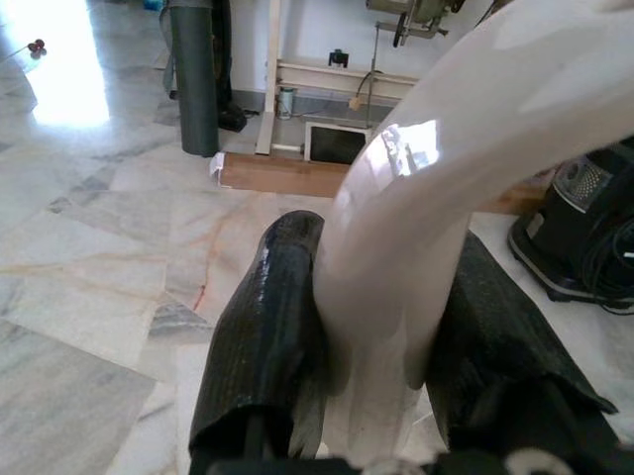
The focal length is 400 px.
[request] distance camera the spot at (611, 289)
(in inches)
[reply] 40.3 inches from the camera.
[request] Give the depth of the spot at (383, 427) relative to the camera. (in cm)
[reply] That's 8.2 centimetres.
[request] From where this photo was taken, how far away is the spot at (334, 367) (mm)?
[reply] It's about 69 millimetres away.
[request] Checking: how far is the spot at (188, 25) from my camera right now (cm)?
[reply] It's roughly 113.7 centimetres from the lens.
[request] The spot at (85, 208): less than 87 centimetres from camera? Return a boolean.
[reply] false
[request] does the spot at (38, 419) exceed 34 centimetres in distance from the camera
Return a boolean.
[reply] true
